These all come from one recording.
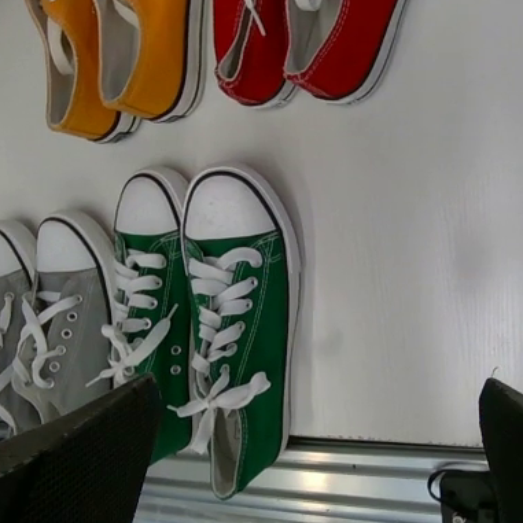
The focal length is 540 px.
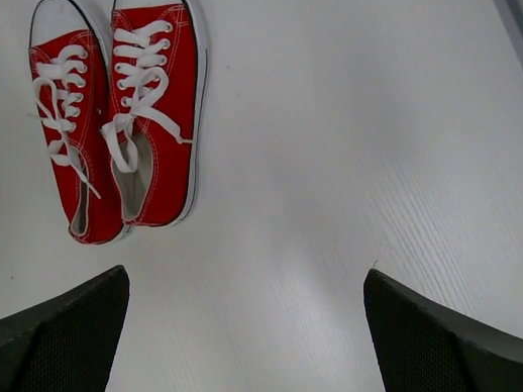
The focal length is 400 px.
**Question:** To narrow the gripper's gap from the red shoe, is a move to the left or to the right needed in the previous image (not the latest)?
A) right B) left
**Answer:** A) right

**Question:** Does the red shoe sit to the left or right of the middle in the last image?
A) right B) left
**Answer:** B) left

